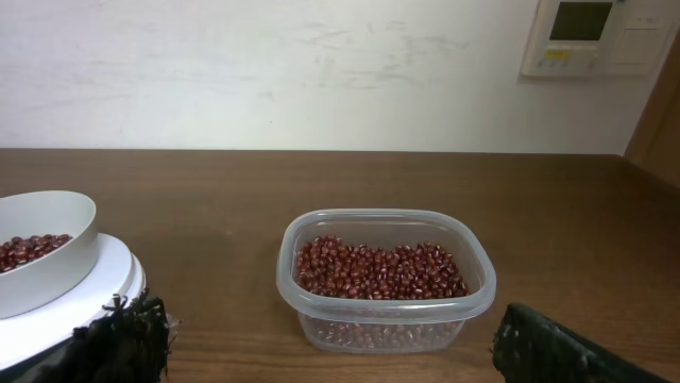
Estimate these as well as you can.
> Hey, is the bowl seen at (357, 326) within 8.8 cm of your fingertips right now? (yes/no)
no
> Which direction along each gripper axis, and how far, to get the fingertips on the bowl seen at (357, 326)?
right 1.4 cm, down 11.5 cm, forward 10.9 cm
